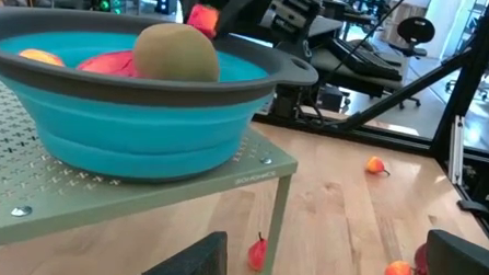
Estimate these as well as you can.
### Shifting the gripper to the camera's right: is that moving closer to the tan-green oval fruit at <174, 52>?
No.

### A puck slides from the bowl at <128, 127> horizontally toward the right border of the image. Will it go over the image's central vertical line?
Yes.

